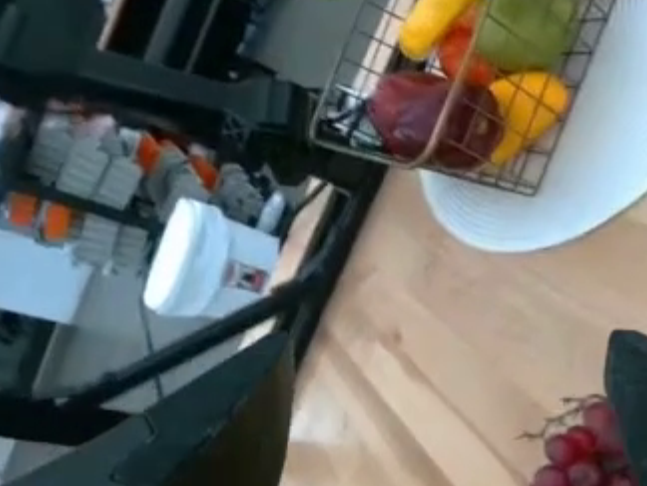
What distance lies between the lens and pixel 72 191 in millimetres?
2519

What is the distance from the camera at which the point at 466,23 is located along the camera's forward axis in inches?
20.17

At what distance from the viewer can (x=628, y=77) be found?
441 mm

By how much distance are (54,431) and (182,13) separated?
3638mm

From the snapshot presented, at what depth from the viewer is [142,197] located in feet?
9.054

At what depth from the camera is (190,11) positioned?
3.934 meters

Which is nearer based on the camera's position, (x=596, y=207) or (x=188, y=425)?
(x=188, y=425)

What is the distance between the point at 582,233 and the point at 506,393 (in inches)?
5.02

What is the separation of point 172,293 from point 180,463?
236.3 centimetres

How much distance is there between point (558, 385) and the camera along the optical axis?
42.1cm

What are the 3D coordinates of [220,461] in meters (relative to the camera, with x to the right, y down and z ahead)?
(-0.011, 0.024, 0.073)

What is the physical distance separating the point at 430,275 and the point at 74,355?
222.23 inches

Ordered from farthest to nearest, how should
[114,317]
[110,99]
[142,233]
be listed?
[114,317]
[142,233]
[110,99]

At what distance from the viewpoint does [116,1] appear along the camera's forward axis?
12.380 feet

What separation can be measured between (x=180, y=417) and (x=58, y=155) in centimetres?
267.9

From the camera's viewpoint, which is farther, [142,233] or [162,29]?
[162,29]

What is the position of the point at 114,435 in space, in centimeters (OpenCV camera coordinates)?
(-2.2, 2.1, 7.2)

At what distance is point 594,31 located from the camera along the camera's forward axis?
1.589 ft

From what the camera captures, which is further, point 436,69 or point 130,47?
point 130,47

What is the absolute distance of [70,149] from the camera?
2558 mm

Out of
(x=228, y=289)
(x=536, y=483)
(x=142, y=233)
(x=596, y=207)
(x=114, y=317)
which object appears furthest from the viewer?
(x=114, y=317)

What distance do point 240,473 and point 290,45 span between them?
12.762 feet

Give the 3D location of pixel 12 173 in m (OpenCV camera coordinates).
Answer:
(-1.117, -0.253, 2.457)
